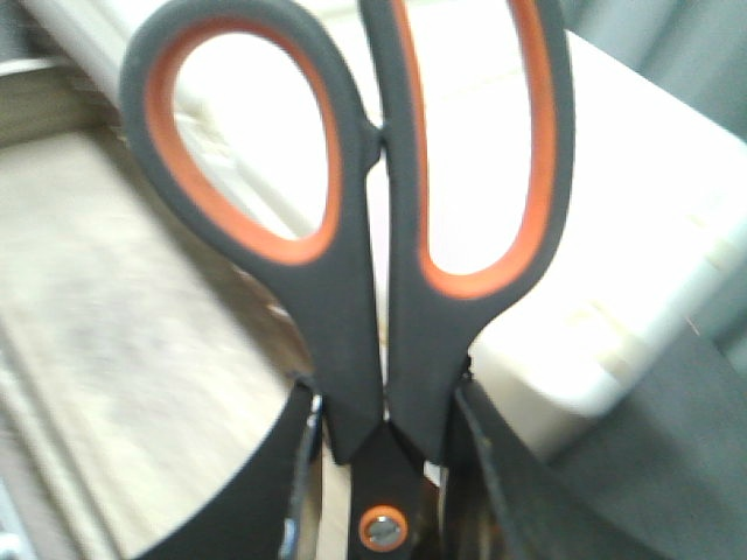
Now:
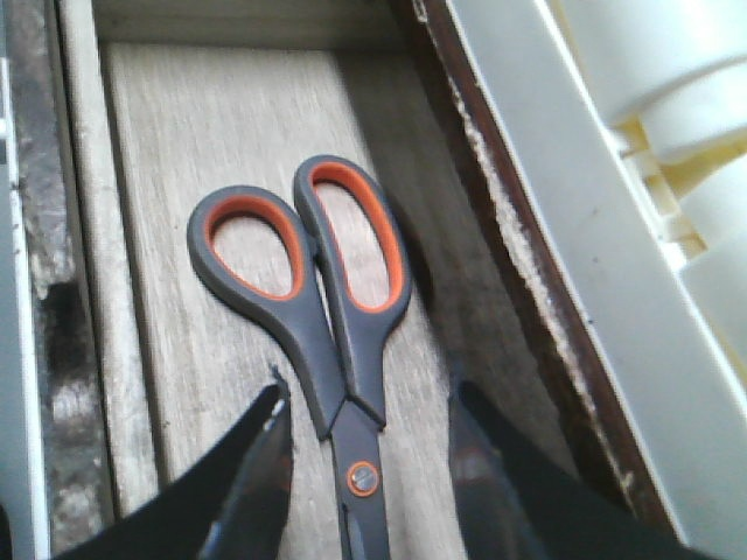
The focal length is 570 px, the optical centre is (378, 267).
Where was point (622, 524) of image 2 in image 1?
on the gripper
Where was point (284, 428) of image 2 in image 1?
on the gripper
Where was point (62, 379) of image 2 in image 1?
out of view
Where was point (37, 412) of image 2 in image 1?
out of view
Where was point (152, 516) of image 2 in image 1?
on the gripper
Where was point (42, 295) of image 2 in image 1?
out of view
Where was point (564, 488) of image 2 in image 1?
on the gripper
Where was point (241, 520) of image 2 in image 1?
on the gripper
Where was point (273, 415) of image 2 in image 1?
on the gripper
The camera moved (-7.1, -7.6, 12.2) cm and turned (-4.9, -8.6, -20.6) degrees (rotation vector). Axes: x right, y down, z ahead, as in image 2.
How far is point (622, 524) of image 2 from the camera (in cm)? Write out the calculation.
In image 1: it moves with the camera, so can't triangulate
Estimated depth: about 6.9 cm
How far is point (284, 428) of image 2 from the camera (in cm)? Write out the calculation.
In image 1: it moves with the camera, so can't triangulate
Estimated depth: about 9.9 cm
